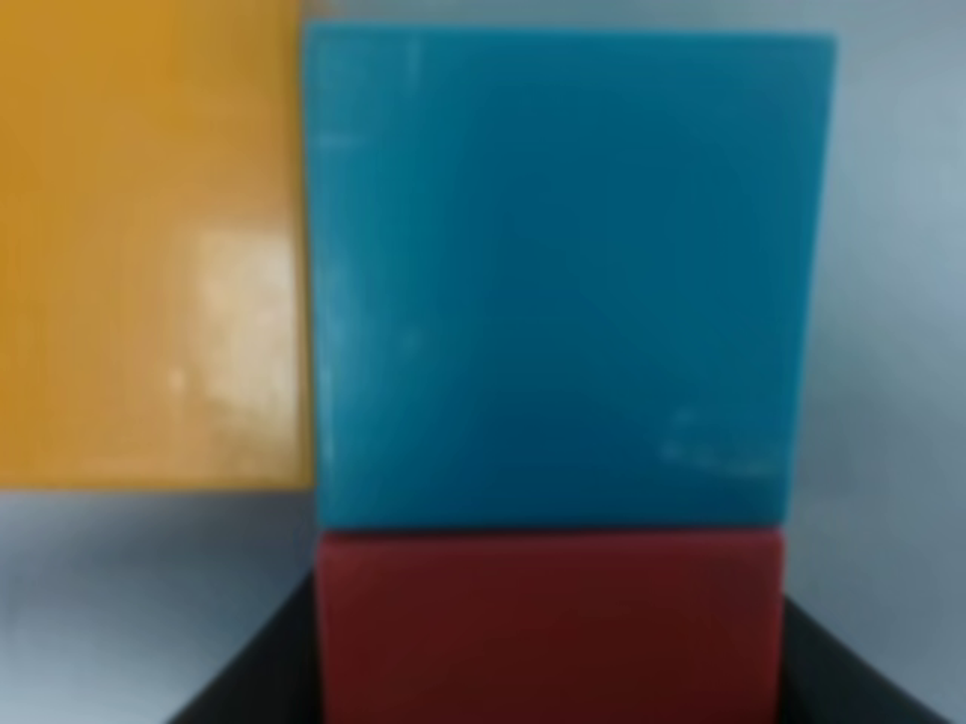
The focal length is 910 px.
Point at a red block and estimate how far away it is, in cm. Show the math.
Location: (551, 626)
Edges: (319, 625), (781, 625)
Apparent span = 781 - 319 = 462 px
Real span ≈ 4.3 cm
Depth = focal length × real span / apparent span = 910 × 4.3 / 462 = 8.5 cm
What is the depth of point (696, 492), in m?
0.083
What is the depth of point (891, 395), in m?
0.114
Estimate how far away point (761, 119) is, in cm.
7.7
